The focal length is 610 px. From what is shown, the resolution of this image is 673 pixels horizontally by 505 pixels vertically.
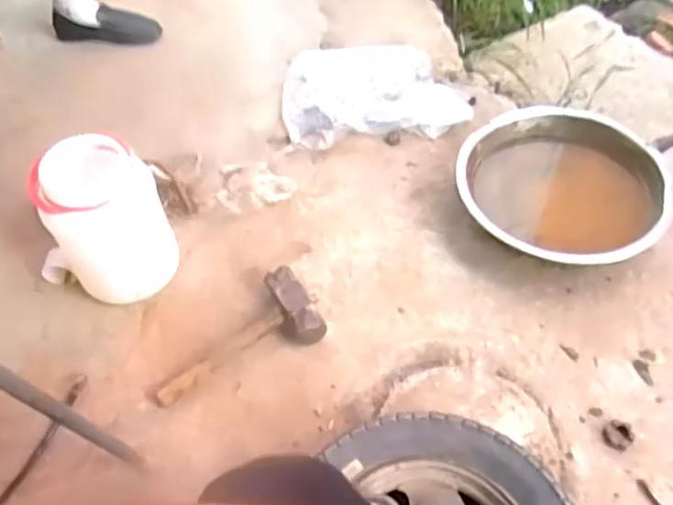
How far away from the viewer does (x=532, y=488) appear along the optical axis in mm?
781

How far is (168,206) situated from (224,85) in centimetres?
42.9

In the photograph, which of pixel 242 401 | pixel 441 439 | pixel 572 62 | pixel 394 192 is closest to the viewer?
pixel 441 439

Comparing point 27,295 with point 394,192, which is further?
point 394,192

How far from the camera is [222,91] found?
1.481 metres

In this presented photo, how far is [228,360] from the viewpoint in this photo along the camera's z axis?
1002mm

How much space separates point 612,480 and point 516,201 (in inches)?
24.27

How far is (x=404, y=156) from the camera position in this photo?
4.369ft

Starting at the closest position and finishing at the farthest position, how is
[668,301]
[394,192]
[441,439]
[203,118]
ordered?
1. [441,439]
2. [668,301]
3. [394,192]
4. [203,118]

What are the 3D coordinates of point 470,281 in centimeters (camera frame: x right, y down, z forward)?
(24.7, 5.3, 112.4)

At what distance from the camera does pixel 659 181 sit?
112.6 centimetres

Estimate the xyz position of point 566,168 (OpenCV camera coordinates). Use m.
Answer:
(0.466, -0.170, 1.242)

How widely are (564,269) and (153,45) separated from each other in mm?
1174

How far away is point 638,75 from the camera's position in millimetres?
1763

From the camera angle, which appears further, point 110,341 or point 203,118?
point 203,118

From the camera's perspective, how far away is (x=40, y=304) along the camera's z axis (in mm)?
1067

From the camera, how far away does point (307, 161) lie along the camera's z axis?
133.4 centimetres

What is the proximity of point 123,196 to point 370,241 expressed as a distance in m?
0.466

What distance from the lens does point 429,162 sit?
1304mm

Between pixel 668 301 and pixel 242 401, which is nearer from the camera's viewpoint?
pixel 242 401

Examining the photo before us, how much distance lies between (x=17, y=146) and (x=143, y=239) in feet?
1.728

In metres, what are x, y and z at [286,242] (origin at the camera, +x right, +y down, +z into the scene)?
(-0.098, -0.019, 1.195)

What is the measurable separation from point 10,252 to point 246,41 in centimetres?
81.4
